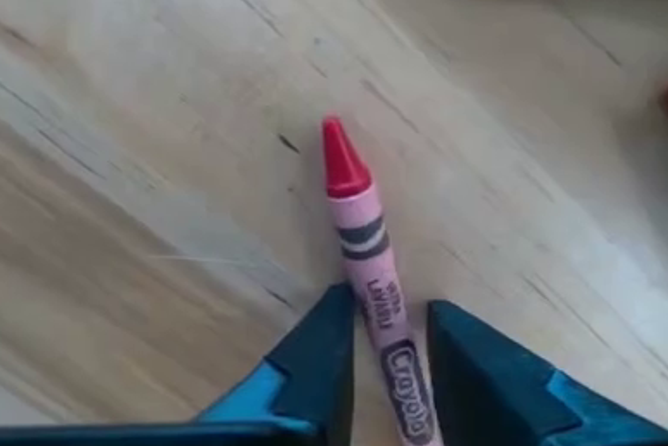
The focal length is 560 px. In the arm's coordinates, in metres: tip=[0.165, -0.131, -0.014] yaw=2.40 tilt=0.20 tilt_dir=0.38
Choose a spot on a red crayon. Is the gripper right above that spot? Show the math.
Red crayon: at (368, 258)
Spot straight below the gripper: (406, 319)
Gap right in the picture ~ -0.008 m
Gap up in the picture ~ 0.017 m
Picture right, in the arm's axes = (cos(yaw), sin(yaw)) = (cos(2.40), sin(2.40)) = (-0.737, 0.675)
Picture up, in the arm's axes = (-sin(yaw), cos(yaw)) = (-0.675, -0.737)
Move = gap right * picture right + gap up * picture up = -0.008 * (-0.737, 0.675) + 0.017 * (-0.675, -0.737) = (-0.006, -0.018) m
New position = tip + move = (0.165, -0.131) + (-0.006, -0.018) = (0.159, -0.149) m
Distance to move = sqrt((-0.006)**2 + (-0.018)**2) = 0.019 m
Lined up (within 0.02 m)? 0.019 < 0.02, so yes
